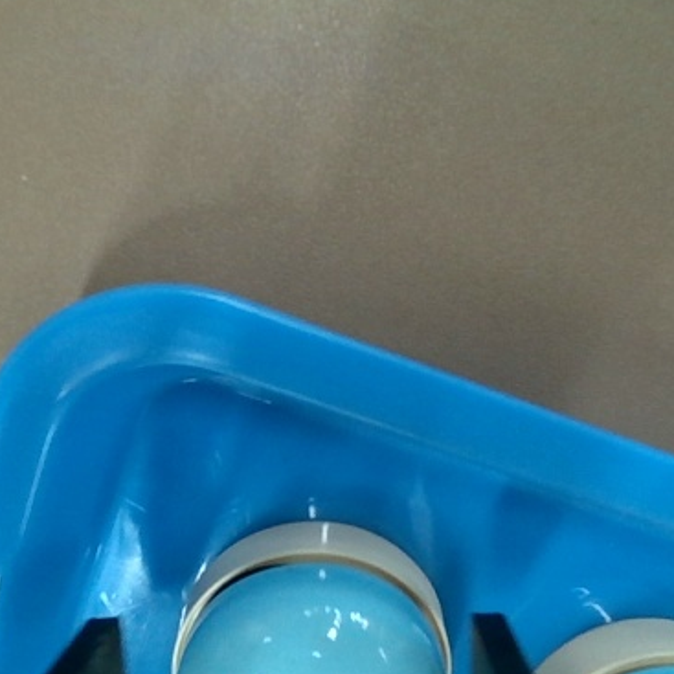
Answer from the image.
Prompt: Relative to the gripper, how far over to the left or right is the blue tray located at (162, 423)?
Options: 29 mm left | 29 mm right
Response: 29 mm left

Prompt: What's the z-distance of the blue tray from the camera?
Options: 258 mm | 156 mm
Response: 156 mm

